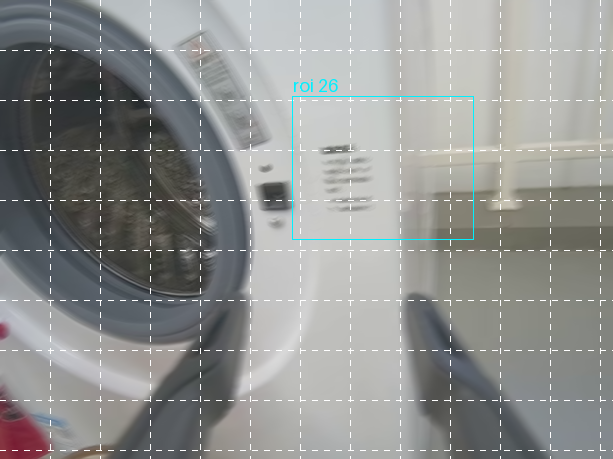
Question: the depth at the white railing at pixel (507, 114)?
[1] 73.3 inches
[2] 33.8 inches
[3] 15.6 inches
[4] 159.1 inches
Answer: [2] 33.8 inches

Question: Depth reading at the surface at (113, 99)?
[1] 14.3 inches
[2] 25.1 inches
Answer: [2] 25.1 inches

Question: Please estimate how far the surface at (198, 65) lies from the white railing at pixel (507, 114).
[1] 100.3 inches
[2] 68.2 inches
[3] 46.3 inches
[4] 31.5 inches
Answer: [4] 31.5 inches

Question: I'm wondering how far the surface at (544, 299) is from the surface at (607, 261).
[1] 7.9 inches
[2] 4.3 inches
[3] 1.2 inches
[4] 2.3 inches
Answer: [1] 7.9 inches

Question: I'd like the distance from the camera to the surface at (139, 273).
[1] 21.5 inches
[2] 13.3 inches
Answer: [1] 21.5 inches

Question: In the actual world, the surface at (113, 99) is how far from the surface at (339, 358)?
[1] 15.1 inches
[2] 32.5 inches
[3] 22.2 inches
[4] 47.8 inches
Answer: [3] 22.2 inches

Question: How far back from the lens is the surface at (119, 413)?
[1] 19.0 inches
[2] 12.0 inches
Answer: [1] 19.0 inches

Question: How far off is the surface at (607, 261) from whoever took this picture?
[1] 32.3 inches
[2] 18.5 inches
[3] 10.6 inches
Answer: [1] 32.3 inches

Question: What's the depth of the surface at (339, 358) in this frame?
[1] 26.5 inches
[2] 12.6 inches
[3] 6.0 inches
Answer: [2] 12.6 inches

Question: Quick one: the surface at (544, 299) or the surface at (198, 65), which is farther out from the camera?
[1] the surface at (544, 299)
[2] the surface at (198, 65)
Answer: [1] the surface at (544, 299)

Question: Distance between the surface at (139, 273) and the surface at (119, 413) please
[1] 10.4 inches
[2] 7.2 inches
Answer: [2] 7.2 inches

